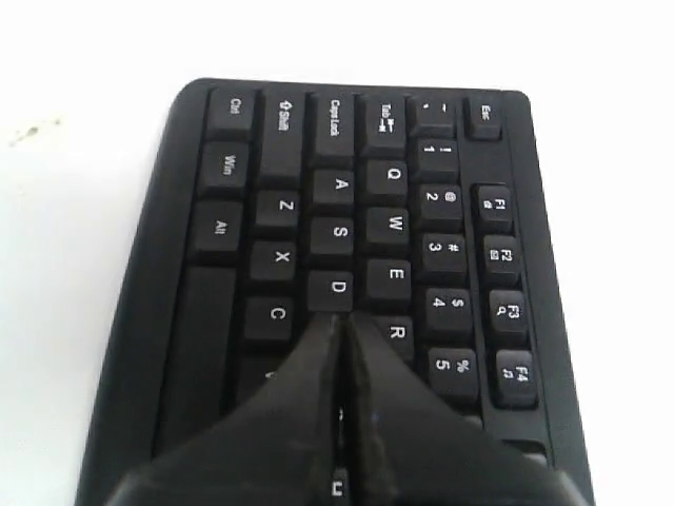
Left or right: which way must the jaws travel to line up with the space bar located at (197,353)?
left

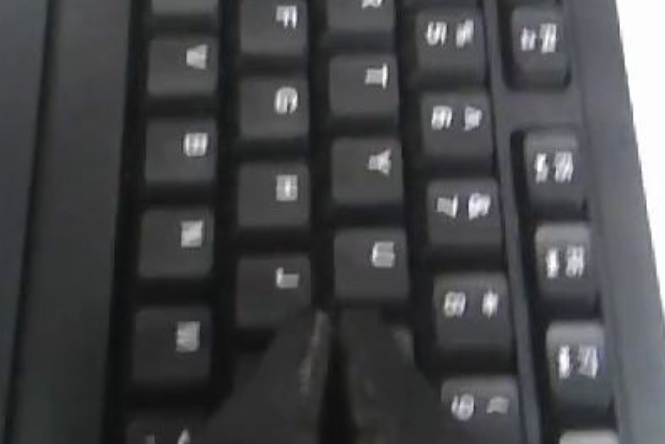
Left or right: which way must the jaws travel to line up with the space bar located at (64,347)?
left

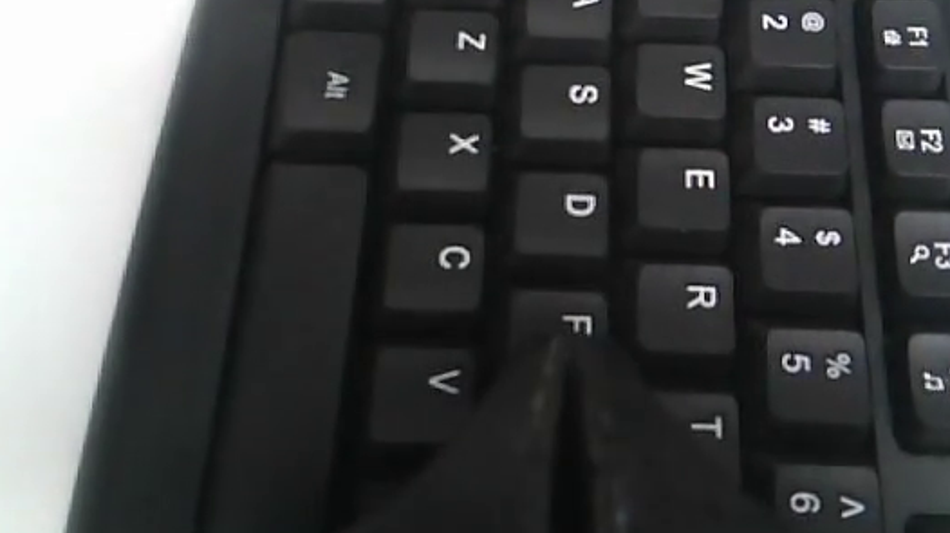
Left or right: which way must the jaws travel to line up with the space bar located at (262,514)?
left

